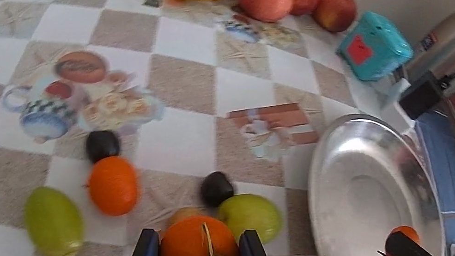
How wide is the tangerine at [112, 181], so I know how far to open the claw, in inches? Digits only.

1.3

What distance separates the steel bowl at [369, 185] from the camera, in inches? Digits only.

11.1

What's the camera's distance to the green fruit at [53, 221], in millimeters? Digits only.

154

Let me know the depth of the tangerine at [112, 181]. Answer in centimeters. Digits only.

17.3

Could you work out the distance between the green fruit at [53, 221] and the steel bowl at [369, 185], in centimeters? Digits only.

31.2

